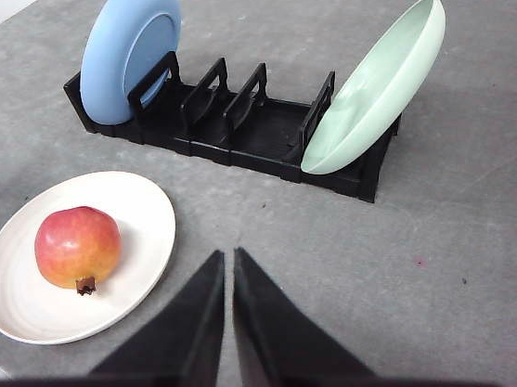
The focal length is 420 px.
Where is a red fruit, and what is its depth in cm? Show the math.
Location: (78, 238)
Edge pixels: (37, 233), (117, 262)
Size in pixels = sqrt((117 - 37)^2 + (262 - 233)^2) = 85 px
Real size ≈ 7.9 cm
Depth = focal length * real size / size in pixels = 420 * 7.9 / 85 = 39.0 cm
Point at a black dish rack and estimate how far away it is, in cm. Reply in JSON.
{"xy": [248, 129], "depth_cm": 53.5}
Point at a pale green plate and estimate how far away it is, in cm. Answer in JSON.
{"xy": [385, 99], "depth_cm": 32.2}
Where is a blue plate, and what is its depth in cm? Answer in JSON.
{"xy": [136, 29], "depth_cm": 46.9}
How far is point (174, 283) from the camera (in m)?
0.410
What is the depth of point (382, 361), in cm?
33.0
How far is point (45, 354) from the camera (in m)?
0.380
